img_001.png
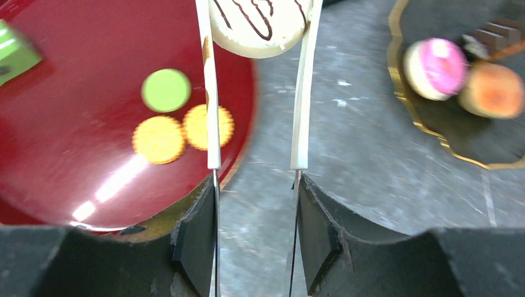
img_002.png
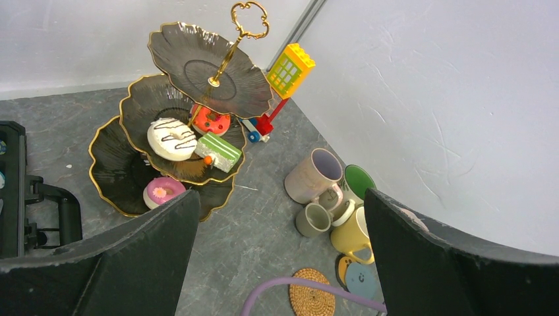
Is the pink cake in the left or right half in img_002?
left

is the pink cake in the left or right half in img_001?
right

